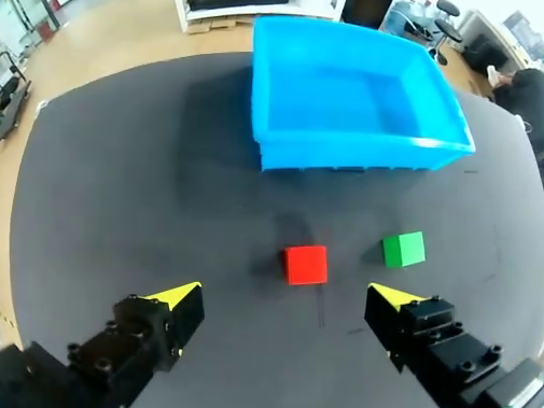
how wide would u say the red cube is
3.4 centimetres
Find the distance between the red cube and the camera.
17.2 centimetres
